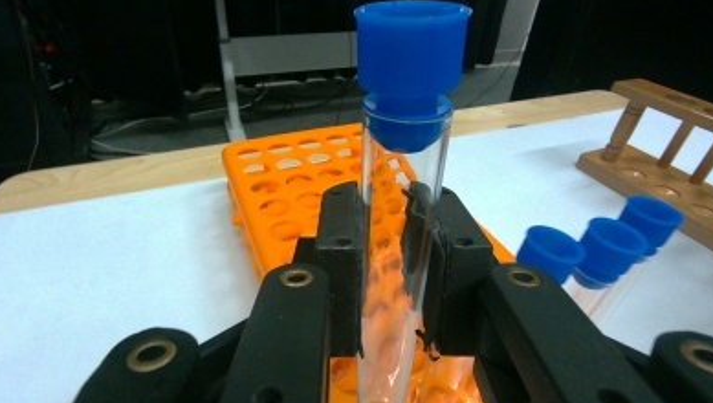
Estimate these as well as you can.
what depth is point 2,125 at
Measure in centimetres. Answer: Roughly 104.9 centimetres
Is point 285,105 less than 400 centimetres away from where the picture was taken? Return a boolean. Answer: True
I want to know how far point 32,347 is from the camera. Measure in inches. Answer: Roughly 8.0 inches
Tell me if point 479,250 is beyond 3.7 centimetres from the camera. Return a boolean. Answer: True
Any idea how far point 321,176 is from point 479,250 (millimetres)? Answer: Roughly 209 millimetres
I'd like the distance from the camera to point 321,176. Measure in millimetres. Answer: Roughly 267 millimetres
